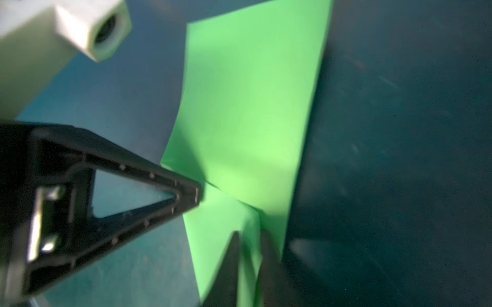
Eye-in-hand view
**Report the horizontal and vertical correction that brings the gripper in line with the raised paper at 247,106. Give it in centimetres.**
0.2 cm right and 5.8 cm up

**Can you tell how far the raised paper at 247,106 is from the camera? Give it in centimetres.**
10.9 cm

